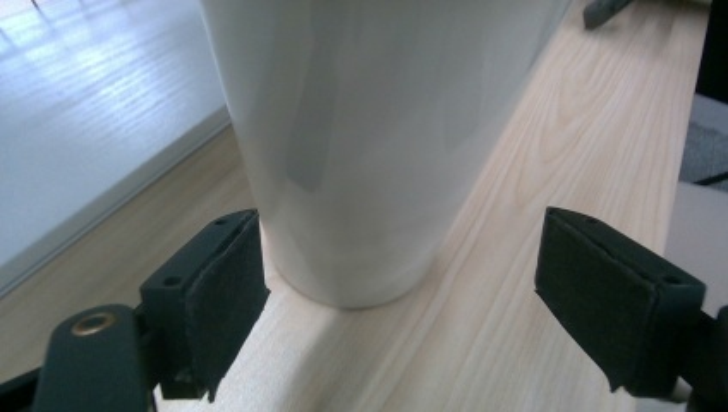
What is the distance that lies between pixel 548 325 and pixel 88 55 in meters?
0.30

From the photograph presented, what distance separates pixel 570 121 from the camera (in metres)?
0.27

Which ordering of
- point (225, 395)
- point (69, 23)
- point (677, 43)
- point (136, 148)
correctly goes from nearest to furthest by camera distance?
point (225, 395) → point (136, 148) → point (69, 23) → point (677, 43)

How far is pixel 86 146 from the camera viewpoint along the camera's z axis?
7.31 inches

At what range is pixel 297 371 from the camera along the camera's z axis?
15.4 cm

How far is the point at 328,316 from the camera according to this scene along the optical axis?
168 millimetres

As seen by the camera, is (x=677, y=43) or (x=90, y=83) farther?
(x=677, y=43)

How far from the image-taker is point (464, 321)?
0.568 feet

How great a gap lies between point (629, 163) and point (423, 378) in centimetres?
20.4

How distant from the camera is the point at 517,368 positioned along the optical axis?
163 millimetres

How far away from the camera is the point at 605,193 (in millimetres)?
230

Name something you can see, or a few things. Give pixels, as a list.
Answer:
- tumbler [370,146]

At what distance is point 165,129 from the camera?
197 mm

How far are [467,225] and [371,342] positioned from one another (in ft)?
0.28

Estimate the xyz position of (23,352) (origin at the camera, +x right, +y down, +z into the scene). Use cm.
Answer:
(-13.4, 5.7, 14.5)

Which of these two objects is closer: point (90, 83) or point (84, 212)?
point (84, 212)

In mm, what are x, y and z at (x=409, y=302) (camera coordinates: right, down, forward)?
(21, 46, 176)

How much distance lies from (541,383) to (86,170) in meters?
0.23
